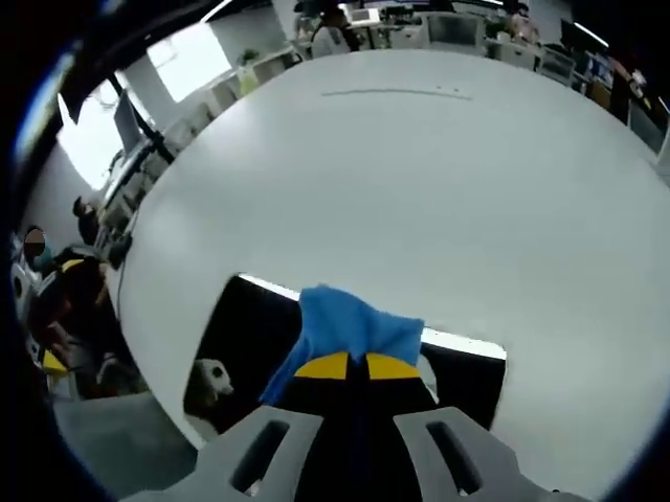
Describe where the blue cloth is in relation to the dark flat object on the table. The blue cloth is lying on top of the dark flat object.
Estimate the camera's range to point (520, 167). (in inches) Roughly is fine. Reply in plain English. From where the picture was taken, point (520, 167) is about 7 inches away.
need distance the blue cloth at pixel (351, 325) to point (238, 183)
(in inches) Roughly is fine. Reply in plain English. As the crow flies, the blue cloth at pixel (351, 325) to point (238, 183) is 10 inches.
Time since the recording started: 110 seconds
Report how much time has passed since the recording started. 110 seconds
For this image, determine the depth of the blue cloth at pixel (351, 325). (in inches) Roughly is fine. Reply in plain English. From the viewpoint of this photo, the blue cloth at pixel (351, 325) is 5 inches away.
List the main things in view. There is a large white table, a blue cloth, a dark flat object with a panda picture, a gripper with yellow tips, people, monitors and windows.
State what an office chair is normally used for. An office chair is normally used for sitting at a desk while working.
